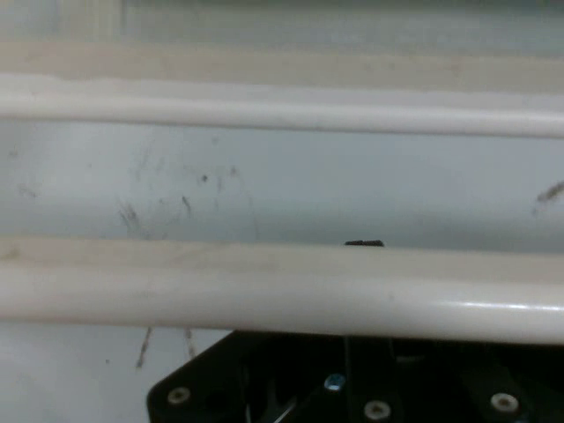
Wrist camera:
**Question:** what's the real distance the scuffed white worktop located at (282,185) to the surface at (519,172)
Tell me briefly.
**Answer:** I get 12.5 cm.

**Question:** Determine whether the scuffed white worktop located at (282,185) is positioned at a distance of less than 60 cm from the camera.
**Answer:** Yes

**Question:** How far away from the viewer does the surface at (207,210) sit? Tell me briefly.
**Answer:** Roughly 27.4 cm from the viewpoint.

**Question:** How far into the scene is the surface at (35,213), counting from the camera? Tell me briefly.
**Answer:** The surface at (35,213) sits about 27.3 cm away.

**Question:** i need the depth for the surface at (312,214)
Tell me briefly.
**Answer:** 27.3 cm.

**Question:** Find the depth of the surface at (40,163). Tell me briefly.
**Answer:** Approximately 28.4 cm.

